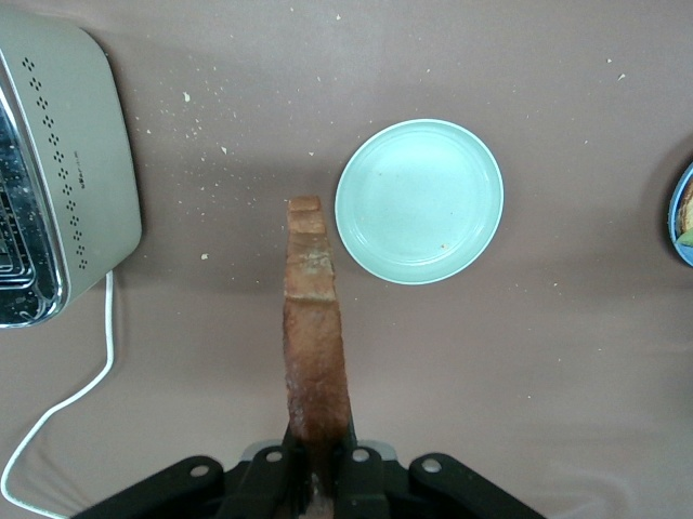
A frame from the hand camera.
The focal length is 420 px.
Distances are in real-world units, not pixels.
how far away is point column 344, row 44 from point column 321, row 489 roughly 43.7 centimetres
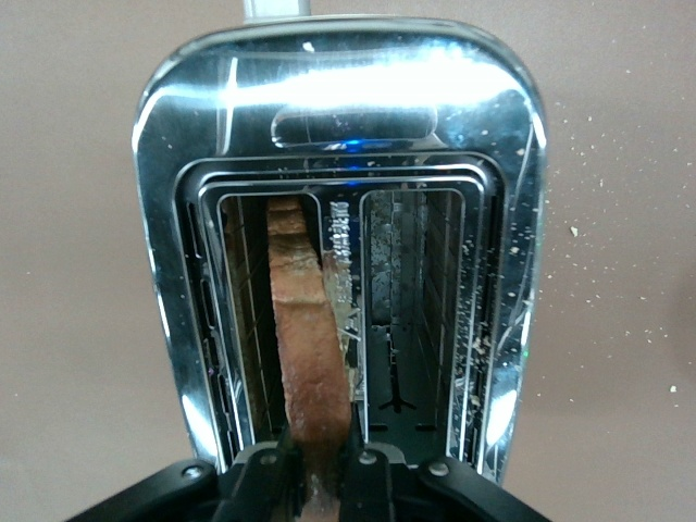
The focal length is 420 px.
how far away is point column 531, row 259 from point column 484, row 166 roughly 3.8 centimetres
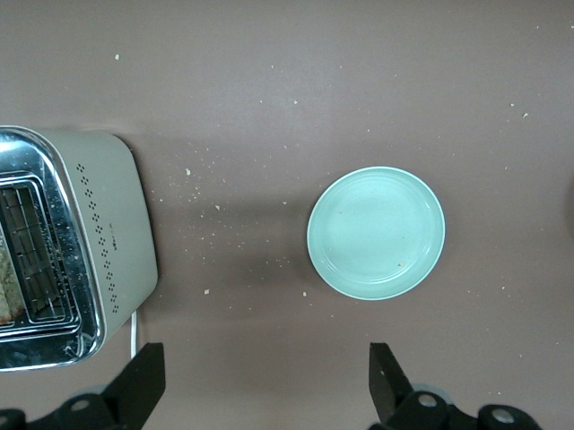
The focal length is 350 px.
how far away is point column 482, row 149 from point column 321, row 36 roughly 27.8 centimetres
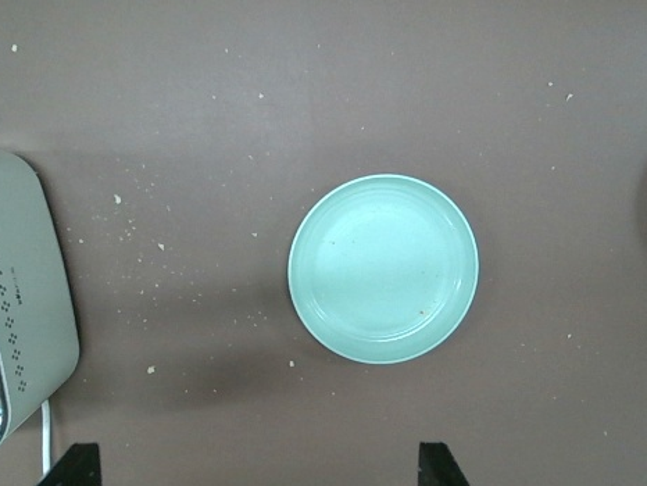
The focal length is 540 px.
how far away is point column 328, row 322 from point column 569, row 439 roughly 31.9 centimetres
